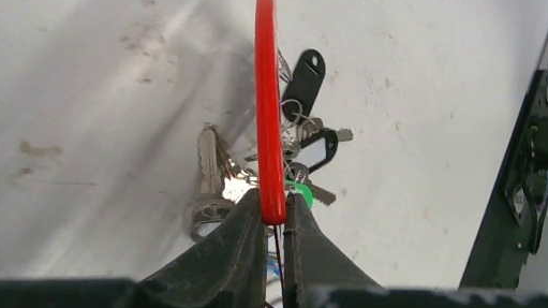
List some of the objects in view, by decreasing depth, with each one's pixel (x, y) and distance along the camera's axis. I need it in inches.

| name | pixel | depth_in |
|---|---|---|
| black key fob | [319, 149] | 9.9 |
| bunch of keys | [310, 146] | 9.6 |
| black key fob | [299, 96] | 9.1 |

